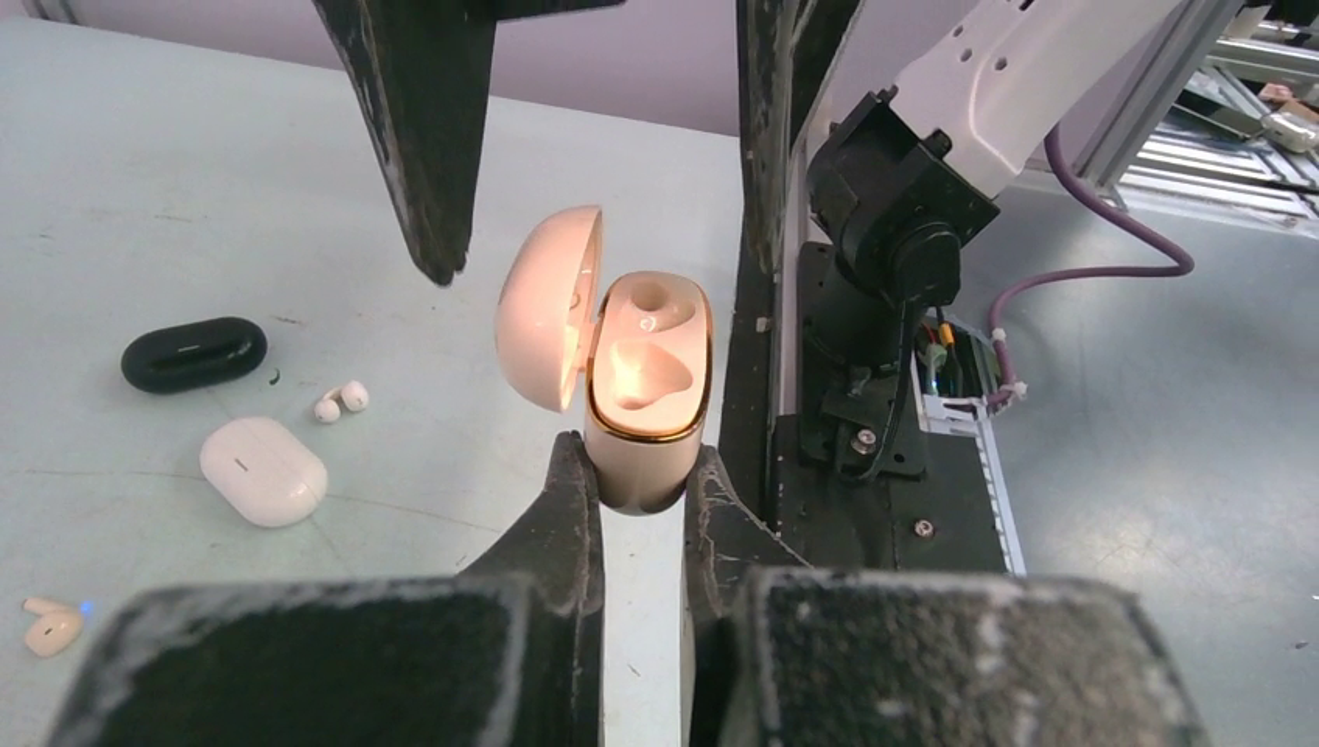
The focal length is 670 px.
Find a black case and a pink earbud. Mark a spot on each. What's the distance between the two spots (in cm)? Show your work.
Black case: pixel (193, 352), depth: about 35.0 cm
Pink earbud: pixel (52, 626), depth: about 26.7 cm
Offset across the image: about 11.3 cm
Depth offset = 35.0 - 26.7 = 8.3 cm
Total distance = sqrt(offset across the image^2 + depth offset^2) = sqrt(11.3^2 + 8.3^2) = 14.0 cm
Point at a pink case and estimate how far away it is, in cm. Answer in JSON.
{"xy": [646, 389], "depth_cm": 12.1}
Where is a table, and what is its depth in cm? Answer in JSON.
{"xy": [187, 187], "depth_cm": 48.0}
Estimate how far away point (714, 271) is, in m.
0.482
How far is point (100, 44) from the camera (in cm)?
60.4
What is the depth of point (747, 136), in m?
0.119
